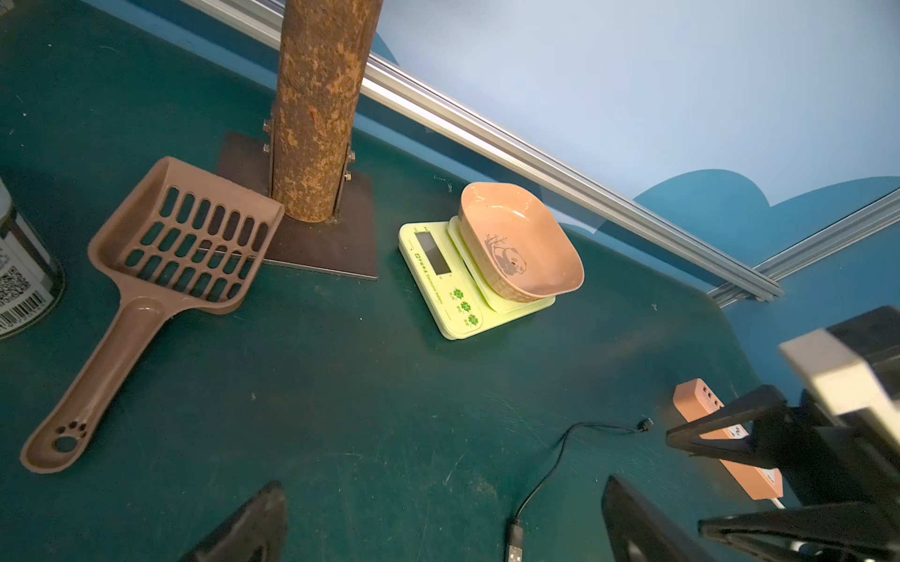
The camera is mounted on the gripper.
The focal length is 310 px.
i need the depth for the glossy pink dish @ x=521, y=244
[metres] Roughly 0.366 m
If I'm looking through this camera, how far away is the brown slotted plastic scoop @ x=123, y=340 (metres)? Roughly 0.182 m
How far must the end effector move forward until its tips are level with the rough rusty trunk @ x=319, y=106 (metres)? Roughly 0.186 m
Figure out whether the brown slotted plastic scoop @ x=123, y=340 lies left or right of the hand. Left
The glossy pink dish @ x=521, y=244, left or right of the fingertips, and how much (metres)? Right 0.089 m
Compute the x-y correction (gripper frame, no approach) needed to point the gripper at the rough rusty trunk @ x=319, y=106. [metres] Left 0.085 m, up 0.103 m
